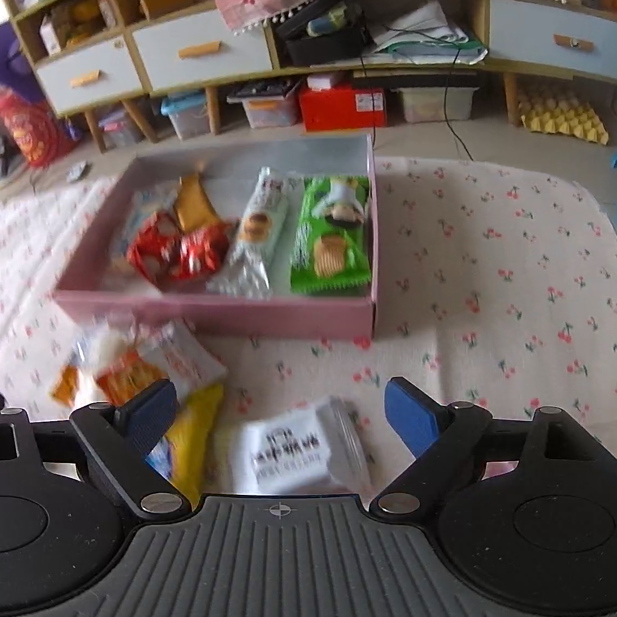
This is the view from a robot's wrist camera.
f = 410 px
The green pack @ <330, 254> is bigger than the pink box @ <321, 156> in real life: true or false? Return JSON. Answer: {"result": "false"}
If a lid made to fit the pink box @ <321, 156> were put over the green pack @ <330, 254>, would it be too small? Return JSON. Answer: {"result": "no"}
